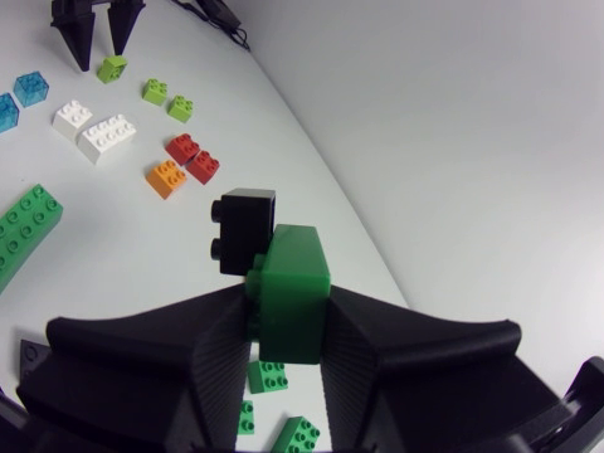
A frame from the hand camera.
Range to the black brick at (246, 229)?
About 10.6 cm
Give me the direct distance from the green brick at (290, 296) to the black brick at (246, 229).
About 3.7 cm
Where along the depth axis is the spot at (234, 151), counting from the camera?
About 44.1 cm
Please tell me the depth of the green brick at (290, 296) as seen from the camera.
About 7.8 cm
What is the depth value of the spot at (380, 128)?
About 70.9 cm
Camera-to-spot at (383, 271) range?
About 67.9 cm
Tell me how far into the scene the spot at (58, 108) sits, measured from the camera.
About 20.0 cm
